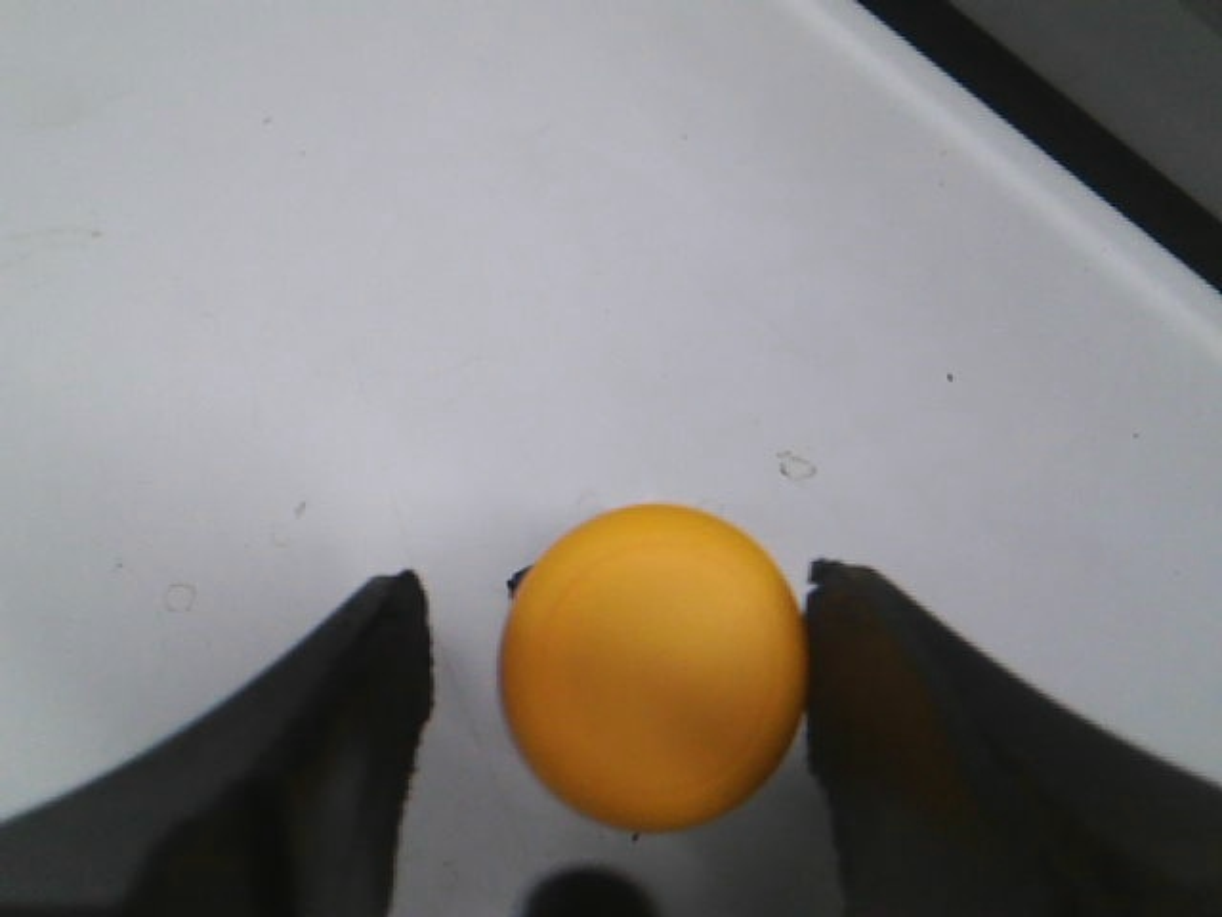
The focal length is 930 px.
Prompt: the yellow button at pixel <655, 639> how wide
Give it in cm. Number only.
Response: 3.9

